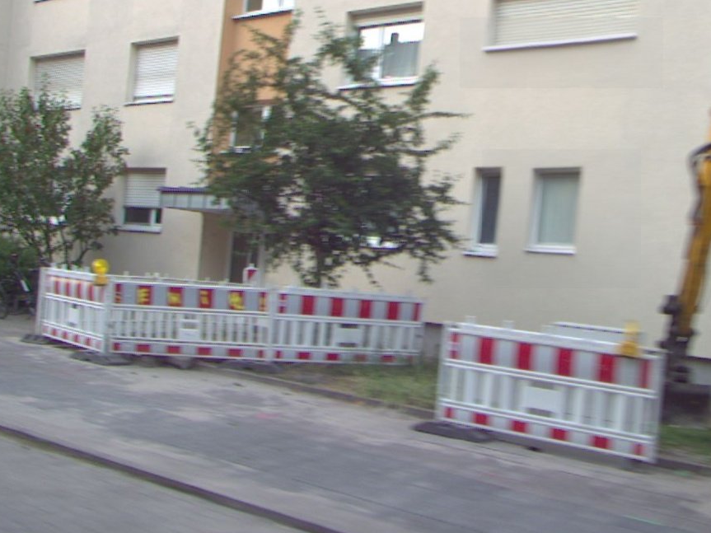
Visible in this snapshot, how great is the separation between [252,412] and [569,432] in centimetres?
321

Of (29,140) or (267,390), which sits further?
(29,140)

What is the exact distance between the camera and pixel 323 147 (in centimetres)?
1019

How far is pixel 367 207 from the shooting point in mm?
10533

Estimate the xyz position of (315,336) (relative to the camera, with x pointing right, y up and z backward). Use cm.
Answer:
(-55, -96, -1154)

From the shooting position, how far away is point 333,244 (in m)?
11.8

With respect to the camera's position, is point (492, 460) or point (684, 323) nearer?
point (492, 460)

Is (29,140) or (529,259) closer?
(529,259)

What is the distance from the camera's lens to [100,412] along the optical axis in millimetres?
7704

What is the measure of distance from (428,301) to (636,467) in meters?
6.39

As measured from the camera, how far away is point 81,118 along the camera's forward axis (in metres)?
20.3

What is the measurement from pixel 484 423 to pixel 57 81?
1732 centimetres

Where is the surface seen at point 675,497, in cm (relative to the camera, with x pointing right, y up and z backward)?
(255, -178, -626)

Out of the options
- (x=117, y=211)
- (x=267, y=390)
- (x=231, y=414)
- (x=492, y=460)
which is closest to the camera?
(x=492, y=460)

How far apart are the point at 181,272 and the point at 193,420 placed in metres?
10.2

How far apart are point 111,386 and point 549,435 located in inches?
190

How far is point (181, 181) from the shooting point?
17.8 meters

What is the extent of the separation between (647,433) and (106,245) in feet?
46.8

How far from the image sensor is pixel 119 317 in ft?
44.0

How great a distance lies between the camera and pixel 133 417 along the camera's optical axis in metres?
7.59

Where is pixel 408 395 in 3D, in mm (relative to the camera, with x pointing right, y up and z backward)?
(613, -1438, -9355)

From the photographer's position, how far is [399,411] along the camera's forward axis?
8.98 meters

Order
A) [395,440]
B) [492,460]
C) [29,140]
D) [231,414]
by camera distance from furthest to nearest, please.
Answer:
[29,140] > [231,414] > [395,440] > [492,460]
